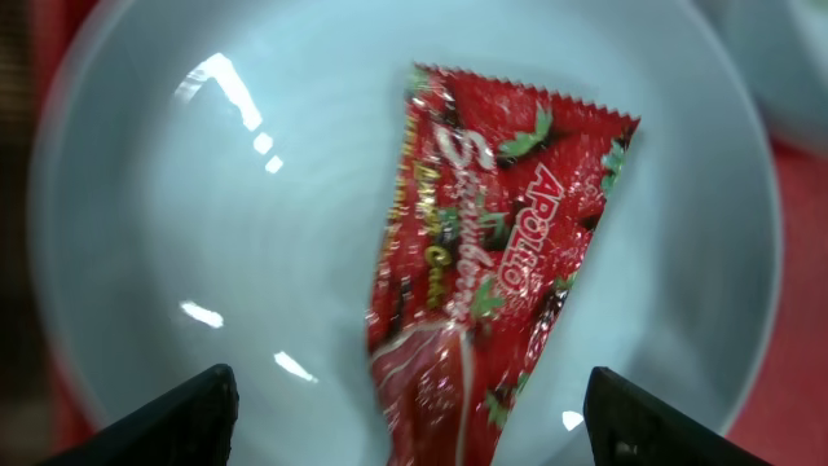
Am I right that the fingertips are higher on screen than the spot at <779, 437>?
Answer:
Yes.
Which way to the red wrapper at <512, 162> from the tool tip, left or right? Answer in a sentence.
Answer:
The red wrapper at <512, 162> is positioned to the gripper's right.
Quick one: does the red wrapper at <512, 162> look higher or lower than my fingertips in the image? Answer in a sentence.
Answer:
The red wrapper at <512, 162> is higher in the image.
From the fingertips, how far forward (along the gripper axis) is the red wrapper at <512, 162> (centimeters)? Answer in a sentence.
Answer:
Looking down the gripper's axis, the fingertips are behind the red wrapper at <512, 162> by 3.3 centimeters.
